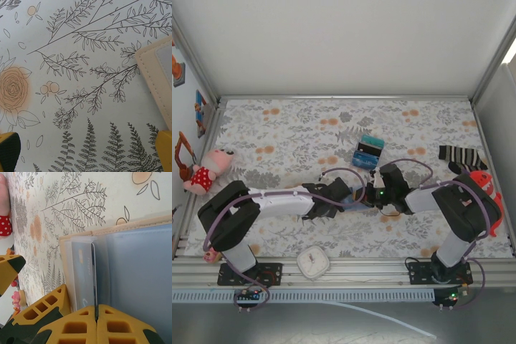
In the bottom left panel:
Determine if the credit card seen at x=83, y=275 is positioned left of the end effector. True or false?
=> True.
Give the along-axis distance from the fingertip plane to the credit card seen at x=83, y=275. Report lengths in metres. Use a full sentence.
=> The fingertips would come level with the credit card seen at x=83, y=275 after a forward move of 0.035 metres.
